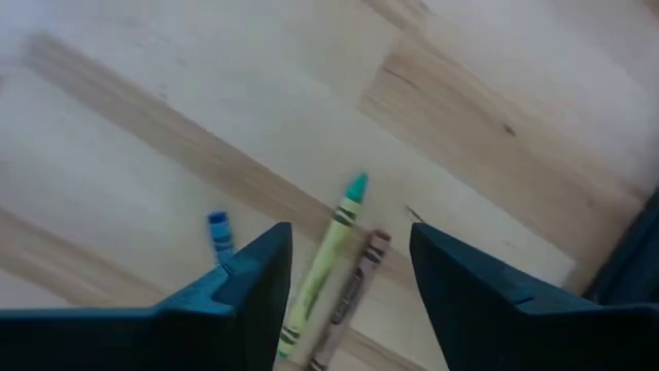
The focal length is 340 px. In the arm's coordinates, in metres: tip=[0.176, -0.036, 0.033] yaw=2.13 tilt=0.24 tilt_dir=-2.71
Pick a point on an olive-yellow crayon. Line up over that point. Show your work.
Olive-yellow crayon: at (332, 253)
Spot straight below the gripper: (349, 212)
Error right in the picture: about -0.009 m
Error up in the picture: about -0.019 m
Picture right, in the arm's axes = (cos(yaw), sin(yaw)) = (cos(2.13), sin(2.13)) = (-0.531, 0.848)
Picture up, in the arm's axes = (-sin(yaw), cos(yaw)) = (-0.848, -0.531)
Move = error right * picture right + error up * picture up = -0.009 * (-0.531, 0.848) + (-0.019) * (-0.848, -0.531) = (0.021, 0.002) m
New position = tip + move = (0.176, -0.036) + (0.021, 0.002) = (0.197, -0.034) m
Distance to move = sqrt(0.021^2 + 0.002^2) = 0.021 m
Already lined up (within 0.02 m)? 0.021 >= 0.02, so no
